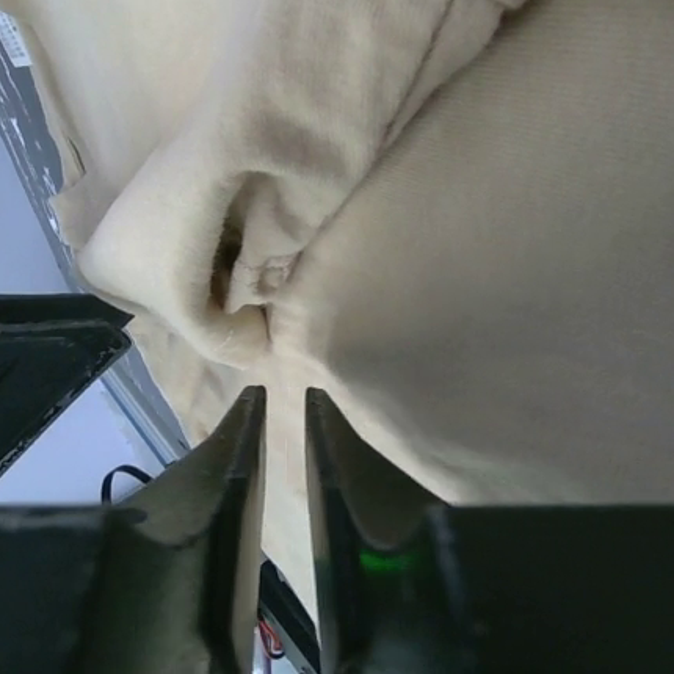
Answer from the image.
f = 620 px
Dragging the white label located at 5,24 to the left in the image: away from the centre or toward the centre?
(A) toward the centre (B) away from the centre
B
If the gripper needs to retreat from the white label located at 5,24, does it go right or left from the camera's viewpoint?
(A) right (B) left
A
